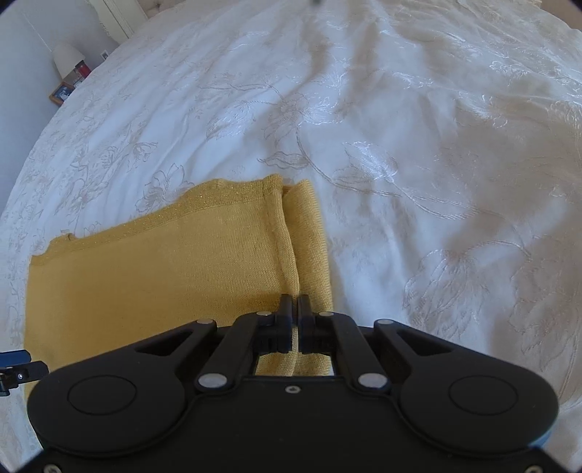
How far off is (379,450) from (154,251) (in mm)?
195

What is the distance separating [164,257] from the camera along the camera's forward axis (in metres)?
0.180

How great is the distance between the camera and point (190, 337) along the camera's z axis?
0.078 meters

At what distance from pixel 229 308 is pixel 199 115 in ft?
0.739

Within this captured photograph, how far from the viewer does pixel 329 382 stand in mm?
56

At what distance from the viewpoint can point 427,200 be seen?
0.154 metres

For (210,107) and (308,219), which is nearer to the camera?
(308,219)

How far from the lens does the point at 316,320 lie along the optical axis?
0.341 ft

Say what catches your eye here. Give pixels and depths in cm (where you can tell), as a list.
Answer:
- lamp (67, 58)
- white embroidered bedspread (400, 145): 18.0 cm

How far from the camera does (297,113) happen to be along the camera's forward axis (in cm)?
22.4

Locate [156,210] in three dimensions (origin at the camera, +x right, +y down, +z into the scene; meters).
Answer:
(-0.128, -0.024, 0.227)

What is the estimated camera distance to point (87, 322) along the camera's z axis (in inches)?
7.15

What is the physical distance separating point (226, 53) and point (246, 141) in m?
0.261

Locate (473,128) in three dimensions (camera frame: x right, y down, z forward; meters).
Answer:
(0.134, -0.080, 0.158)

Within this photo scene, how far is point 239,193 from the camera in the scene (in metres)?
0.190

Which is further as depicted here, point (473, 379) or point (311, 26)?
point (311, 26)

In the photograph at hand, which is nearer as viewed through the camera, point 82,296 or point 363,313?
point 363,313

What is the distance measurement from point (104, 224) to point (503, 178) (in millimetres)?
363
